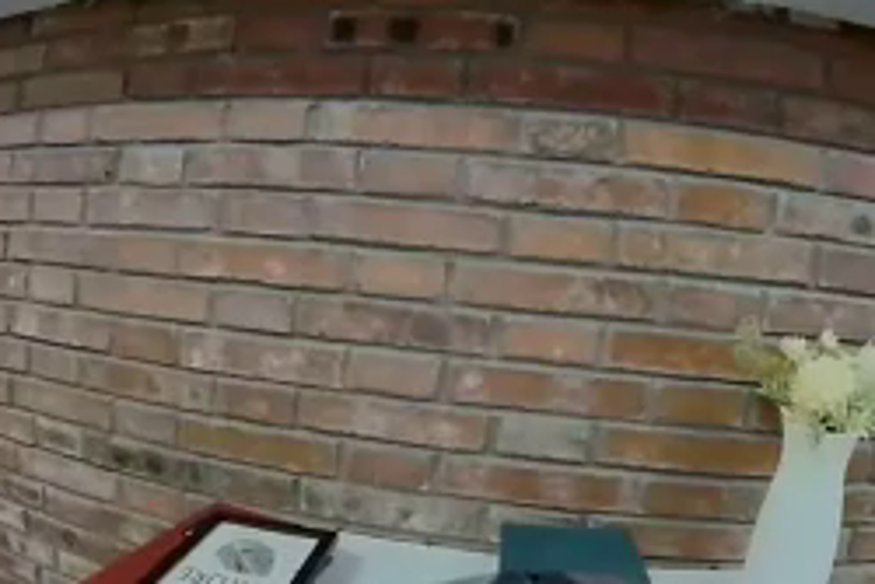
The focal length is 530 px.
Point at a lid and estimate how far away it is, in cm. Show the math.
Pixel: (575, 550)
Endpoints: (503, 546), (639, 555)
Size in pixels = sqrt((639 - 503)^2 + (555 - 546)^2) = 136 px
Actual size ≈ 14.5 cm
Distance = focal length * actual size / size in pixels = 530 * 14.5 / 136 = 56.5 cm
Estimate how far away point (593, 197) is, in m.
0.58
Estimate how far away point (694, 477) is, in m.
0.61
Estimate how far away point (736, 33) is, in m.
0.55
